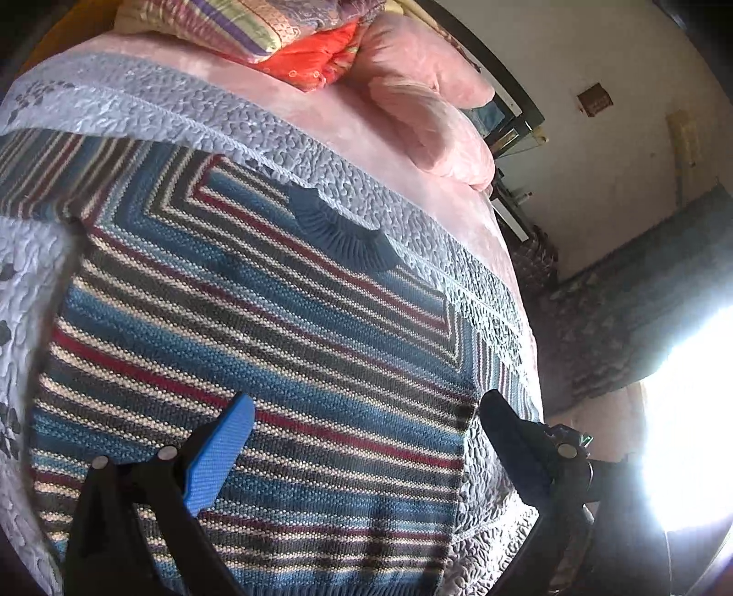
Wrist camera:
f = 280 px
- What's the depth of point (586, 310) in this frame in inches?
- About 76.1 inches.
- camera to point (364, 188) distance pls
In inches, please.
- About 19.6 inches.
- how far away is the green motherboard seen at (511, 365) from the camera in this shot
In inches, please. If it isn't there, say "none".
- none
- Where in the image can you see the grey quilted cover? If it isn't there, say "none".
- (193, 115)
- Tell me the distance between the camera and the striped sweater seen at (257, 330). In inches, please. If it isn't there, say "none".
- About 10.0 inches.
